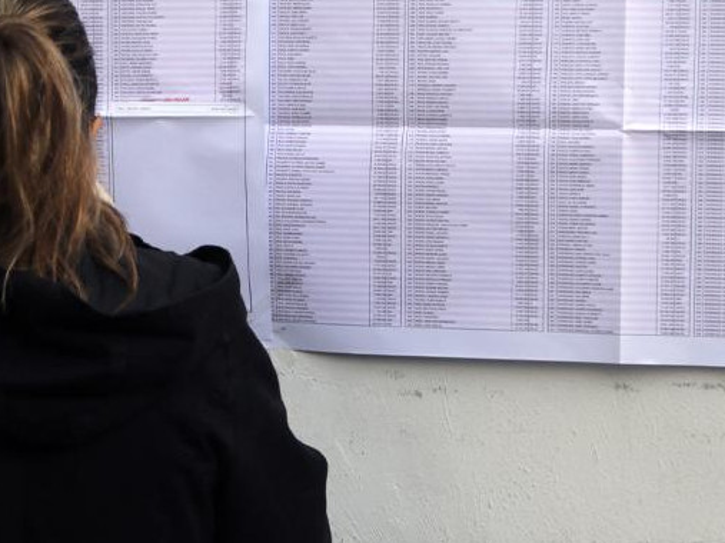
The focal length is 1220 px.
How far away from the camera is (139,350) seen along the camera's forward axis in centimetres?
111

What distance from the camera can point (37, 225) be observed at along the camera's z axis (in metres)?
1.10

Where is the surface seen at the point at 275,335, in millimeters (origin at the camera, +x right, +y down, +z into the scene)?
(-126, 92, 1764)

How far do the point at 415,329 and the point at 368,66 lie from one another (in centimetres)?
38

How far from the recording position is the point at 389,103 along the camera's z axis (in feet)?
5.69

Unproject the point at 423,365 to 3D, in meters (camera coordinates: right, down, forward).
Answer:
(0.09, 0.13, 1.77)

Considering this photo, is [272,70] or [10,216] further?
[272,70]

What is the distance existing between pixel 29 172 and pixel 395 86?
0.76 metres

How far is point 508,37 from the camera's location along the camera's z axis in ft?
5.63

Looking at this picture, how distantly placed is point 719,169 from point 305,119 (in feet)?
1.90

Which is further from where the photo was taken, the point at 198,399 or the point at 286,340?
the point at 286,340

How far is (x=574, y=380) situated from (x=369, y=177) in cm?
41

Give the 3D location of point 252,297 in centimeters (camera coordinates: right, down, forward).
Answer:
(-16, 4, 176)

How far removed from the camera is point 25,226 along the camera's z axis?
109 centimetres

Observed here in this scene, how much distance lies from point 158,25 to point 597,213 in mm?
676

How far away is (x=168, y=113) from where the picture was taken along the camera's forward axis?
173 cm

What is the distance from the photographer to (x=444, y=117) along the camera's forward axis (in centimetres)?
173

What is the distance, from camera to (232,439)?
1.17 m

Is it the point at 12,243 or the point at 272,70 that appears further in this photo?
the point at 272,70

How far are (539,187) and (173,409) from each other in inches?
30.2

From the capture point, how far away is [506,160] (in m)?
1.73
